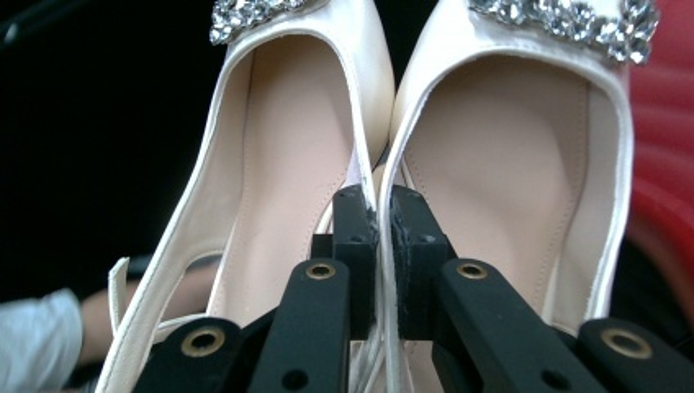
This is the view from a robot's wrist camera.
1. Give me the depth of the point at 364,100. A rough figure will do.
Judging by eye, the point at 364,100 is 0.14 metres from the camera.
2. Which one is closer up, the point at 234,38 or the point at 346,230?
Of the point at 346,230 and the point at 234,38, the one nearer the lens is the point at 346,230.
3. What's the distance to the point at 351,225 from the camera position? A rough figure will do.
The depth of the point at 351,225 is 0.09 metres.
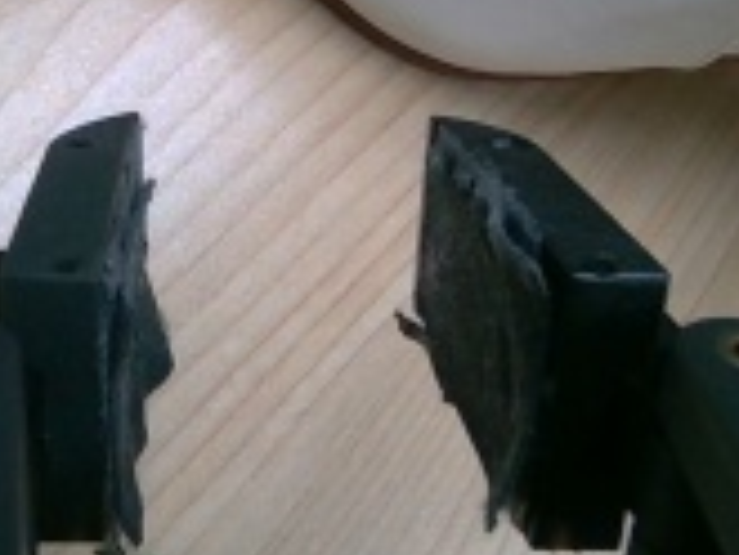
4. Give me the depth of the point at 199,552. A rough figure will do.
Judging by eye, the point at 199,552 is 0.14 metres from the camera.
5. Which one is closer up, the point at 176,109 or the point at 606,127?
Of the point at 606,127 and the point at 176,109, the one nearer the lens is the point at 176,109.
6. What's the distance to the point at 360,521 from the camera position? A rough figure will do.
The depth of the point at 360,521 is 0.15 metres.
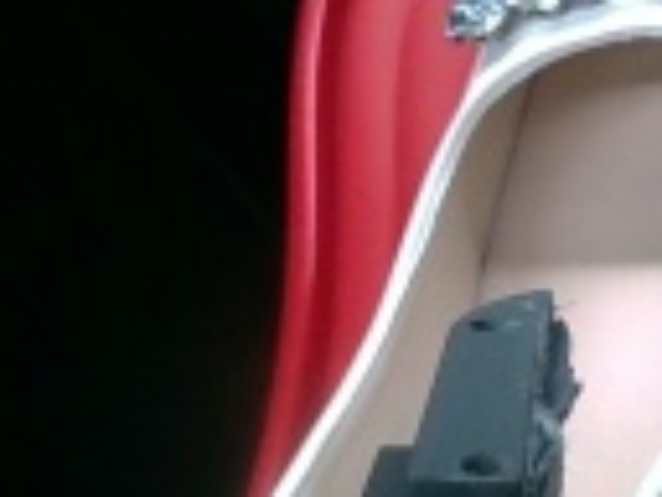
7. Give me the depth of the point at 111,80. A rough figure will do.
Judging by eye, the point at 111,80 is 1.29 metres from the camera.
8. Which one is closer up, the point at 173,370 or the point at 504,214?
Of the point at 504,214 and the point at 173,370, the one nearer the lens is the point at 504,214.
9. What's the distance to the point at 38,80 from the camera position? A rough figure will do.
The depth of the point at 38,80 is 1.24 metres.
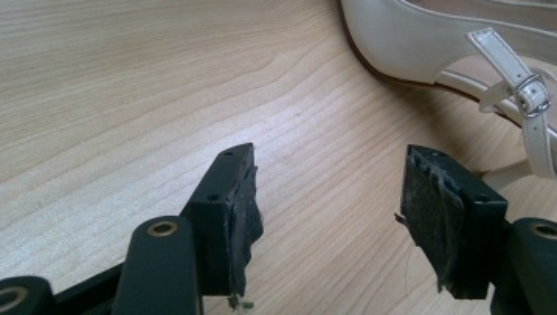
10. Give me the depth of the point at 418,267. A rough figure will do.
Judging by eye, the point at 418,267 is 0.16 metres from the camera.
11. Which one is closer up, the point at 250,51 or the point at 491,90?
Of the point at 491,90 and the point at 250,51, the one nearer the lens is the point at 491,90.
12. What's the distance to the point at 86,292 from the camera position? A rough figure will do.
The depth of the point at 86,292 is 0.07 metres.
